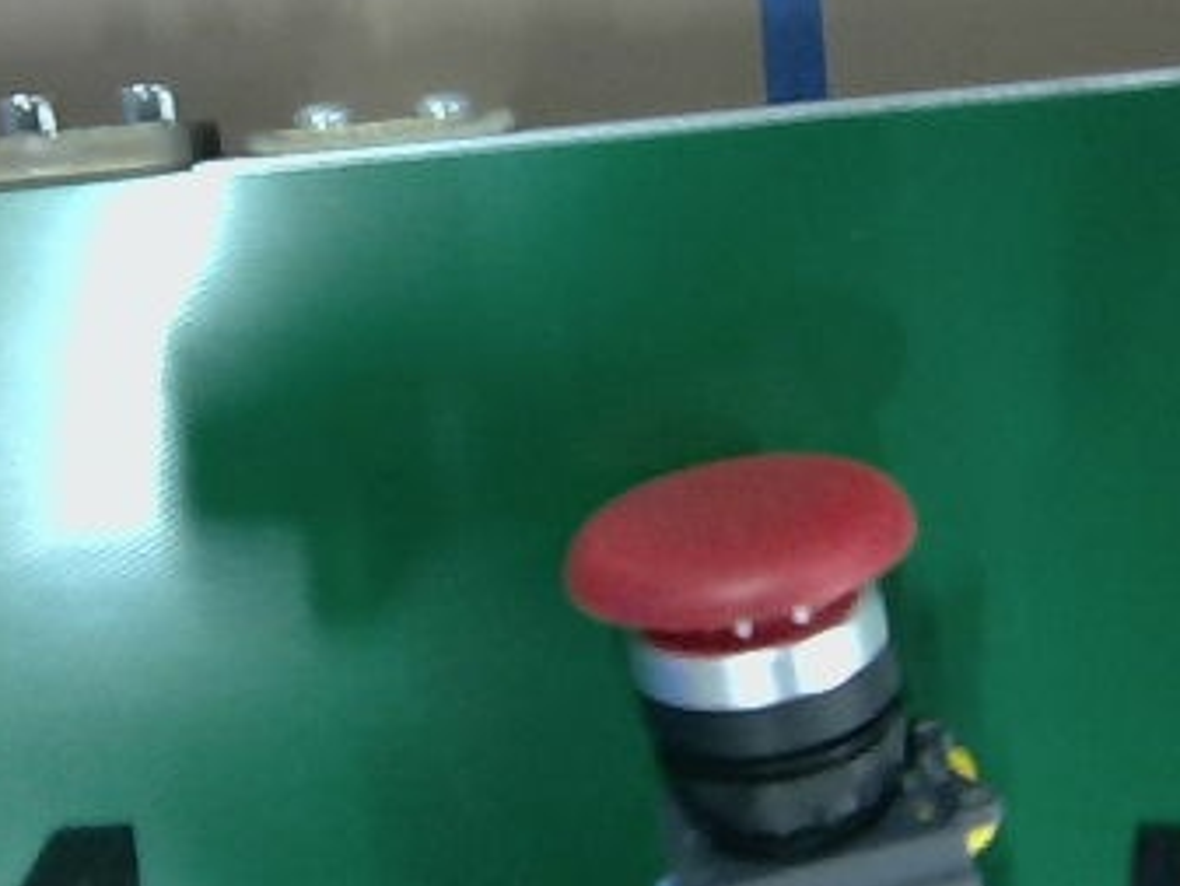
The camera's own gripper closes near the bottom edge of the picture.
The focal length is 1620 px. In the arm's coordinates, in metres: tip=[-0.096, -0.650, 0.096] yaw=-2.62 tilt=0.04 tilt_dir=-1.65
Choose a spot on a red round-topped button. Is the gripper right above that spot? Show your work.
Red round-topped button: at (789, 723)
Spot straight below the gripper: (620, 712)
Error right in the picture ≈ 0.019 m
Error up in the picture ≈ 0.002 m
Picture right, in the arm's axes = (cos(yaw), sin(yaw)) = (cos(-2.62), sin(-2.62)) = (-0.867, -0.498)
Picture up, in the arm's axes = (-sin(yaw), cos(yaw)) = (0.498, -0.867)
Move = error right × picture right + error up × picture up = 0.019 × (-0.867, -0.498) + 0.002 × (0.498, -0.867) = (-0.015, -0.011) m
Target = tip + move = (-0.096, -0.650) + (-0.015, -0.011) = (-0.111, -0.661) m
Length of the move = √((-0.015)² + (-0.011)²) = 0.019 m
Lined up (within 0.02 m)? 0.019 < 0.02, so yes
